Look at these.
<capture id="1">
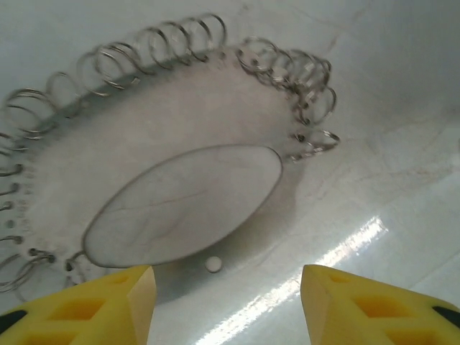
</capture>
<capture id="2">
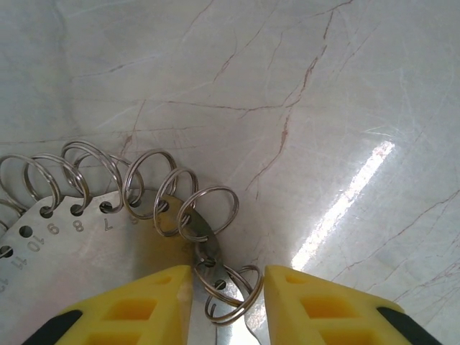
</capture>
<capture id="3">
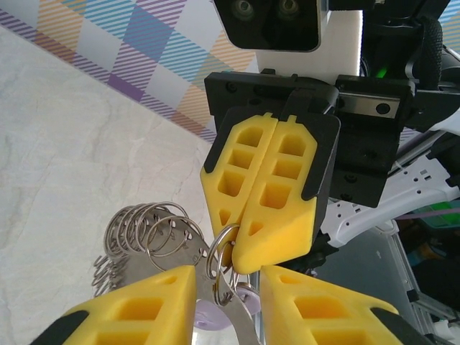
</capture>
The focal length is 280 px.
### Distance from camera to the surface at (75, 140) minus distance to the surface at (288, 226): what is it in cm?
39.3 centimeters

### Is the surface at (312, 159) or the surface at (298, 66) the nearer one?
the surface at (312, 159)

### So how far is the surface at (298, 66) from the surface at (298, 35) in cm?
3.4 centimeters

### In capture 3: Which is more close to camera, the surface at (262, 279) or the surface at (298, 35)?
the surface at (262, 279)

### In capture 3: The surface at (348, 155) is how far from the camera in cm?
14.9 centimeters

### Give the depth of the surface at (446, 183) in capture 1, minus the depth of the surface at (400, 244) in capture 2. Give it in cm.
5.6 centimeters

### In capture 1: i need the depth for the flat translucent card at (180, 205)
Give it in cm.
15.2 centimeters

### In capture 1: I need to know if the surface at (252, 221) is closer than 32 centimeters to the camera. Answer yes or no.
yes

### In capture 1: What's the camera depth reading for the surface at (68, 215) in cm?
14.6 centimeters

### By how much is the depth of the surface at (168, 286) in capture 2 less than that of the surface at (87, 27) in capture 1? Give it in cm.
7.7 centimeters

